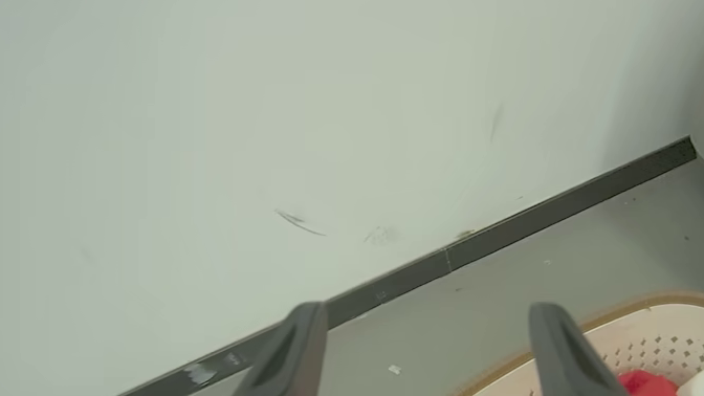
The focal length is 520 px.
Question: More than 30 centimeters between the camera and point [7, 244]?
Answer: Yes.

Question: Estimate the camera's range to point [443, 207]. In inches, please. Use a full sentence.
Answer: Point [443, 207] has a depth from the camera of 26 inches.

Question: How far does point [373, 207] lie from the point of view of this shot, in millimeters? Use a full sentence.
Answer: In camera coordinates, point [373, 207] has a depth of 621 millimeters.

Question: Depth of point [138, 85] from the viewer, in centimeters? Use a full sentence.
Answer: The z-distance from the camera to point [138, 85] is 49 centimeters.

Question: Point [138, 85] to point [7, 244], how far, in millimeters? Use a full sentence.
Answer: In the real scene, point [138, 85] and point [7, 244] are separated by 209 millimeters, point to point.

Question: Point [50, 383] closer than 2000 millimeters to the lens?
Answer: Yes.

